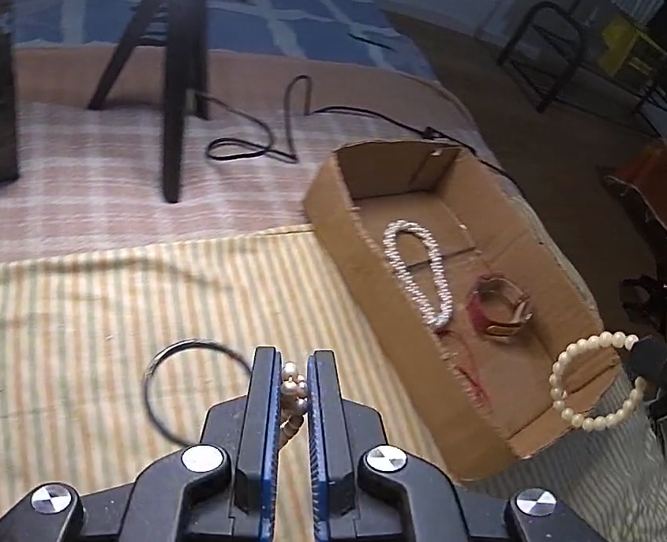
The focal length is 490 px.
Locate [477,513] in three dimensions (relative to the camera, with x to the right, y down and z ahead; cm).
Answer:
(2.5, 4.1, 7.2)

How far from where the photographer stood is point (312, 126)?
1.565 ft

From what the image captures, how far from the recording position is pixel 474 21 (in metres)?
1.946

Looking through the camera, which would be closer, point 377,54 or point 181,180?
point 181,180

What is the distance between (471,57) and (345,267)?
1.767m

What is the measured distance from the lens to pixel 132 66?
426 mm

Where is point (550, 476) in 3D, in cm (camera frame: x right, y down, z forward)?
(17.5, 16.5, 33.7)

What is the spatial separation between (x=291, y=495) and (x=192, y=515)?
0.696 feet

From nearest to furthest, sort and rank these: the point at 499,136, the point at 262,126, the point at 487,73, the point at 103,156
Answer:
the point at 103,156 → the point at 262,126 → the point at 499,136 → the point at 487,73

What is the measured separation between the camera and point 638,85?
6.318 feet

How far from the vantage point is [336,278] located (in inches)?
14.49

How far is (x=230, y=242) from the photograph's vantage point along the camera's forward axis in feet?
1.129

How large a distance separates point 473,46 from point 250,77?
175.4 cm

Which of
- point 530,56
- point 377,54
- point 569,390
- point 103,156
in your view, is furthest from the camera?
point 530,56

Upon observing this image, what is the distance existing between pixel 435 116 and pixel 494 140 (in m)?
0.906

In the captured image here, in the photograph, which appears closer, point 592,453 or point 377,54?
point 592,453

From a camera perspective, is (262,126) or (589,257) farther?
(589,257)

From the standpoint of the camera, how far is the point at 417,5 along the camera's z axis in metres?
1.793

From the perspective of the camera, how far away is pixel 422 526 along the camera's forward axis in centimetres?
6.4

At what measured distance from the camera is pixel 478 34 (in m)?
2.005

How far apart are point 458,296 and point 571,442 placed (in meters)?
0.168

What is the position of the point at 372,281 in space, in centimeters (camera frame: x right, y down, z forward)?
(2.6, 0.7, 32.6)

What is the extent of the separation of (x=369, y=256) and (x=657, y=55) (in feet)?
7.736
